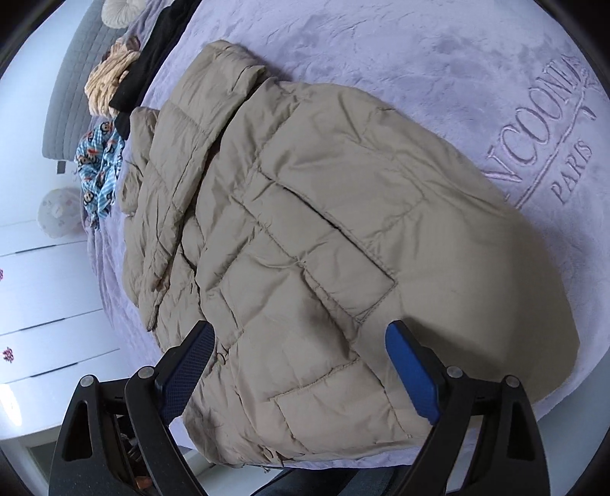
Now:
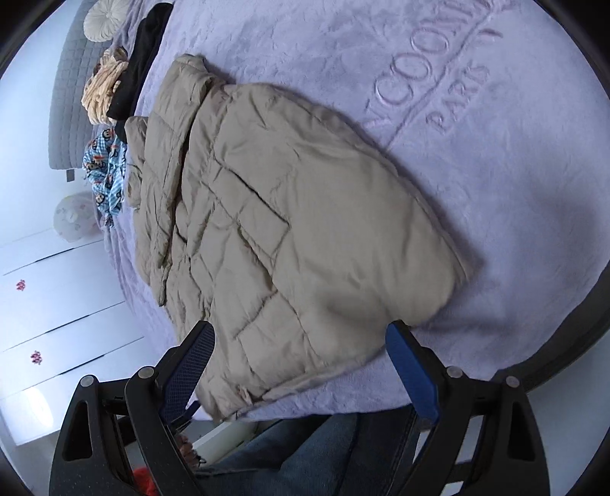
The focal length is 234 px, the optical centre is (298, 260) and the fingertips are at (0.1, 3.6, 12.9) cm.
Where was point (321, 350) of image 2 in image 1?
[409, 425]
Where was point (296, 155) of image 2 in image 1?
[418, 192]
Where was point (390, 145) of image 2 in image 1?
[519, 206]
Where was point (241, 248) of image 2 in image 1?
[305, 299]
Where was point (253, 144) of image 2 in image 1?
[338, 162]
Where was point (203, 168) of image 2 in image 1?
[239, 180]
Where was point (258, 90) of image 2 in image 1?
[353, 93]
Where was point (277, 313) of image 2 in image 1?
[353, 385]
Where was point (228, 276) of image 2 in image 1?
[270, 328]
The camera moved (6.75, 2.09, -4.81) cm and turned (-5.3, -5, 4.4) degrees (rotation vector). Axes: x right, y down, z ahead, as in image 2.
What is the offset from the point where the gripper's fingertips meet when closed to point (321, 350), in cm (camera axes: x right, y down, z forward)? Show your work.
In image 1: (409, 425)
Lens distortion: too large to triangulate
Depth ≈ 14.7 cm
Right of the camera ≈ 1.5 cm
Down from the camera ≈ 6.0 cm
From the fingertips = (right, down, depth) - fingertips = (1.5, 6.0, 14.7) - (0.1, 3.6, 12.9) = (1.4, 2.4, 1.8) cm
Would the fingertips close on that exact spot? no
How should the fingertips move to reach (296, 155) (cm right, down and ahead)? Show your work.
In image 1: (418, 192)
Lens distortion: too large to triangulate
Depth ≈ 14.3 cm
Right of the camera ≈ -0.2 cm
Down from the camera ≈ -6.9 cm
From the fingertips = (right, down, depth) - fingertips = (-0.2, -6.9, 14.3) - (0.1, 3.6, 12.9) = (-0.3, -10.5, 1.4) cm
Would the fingertips close on that exact spot? no
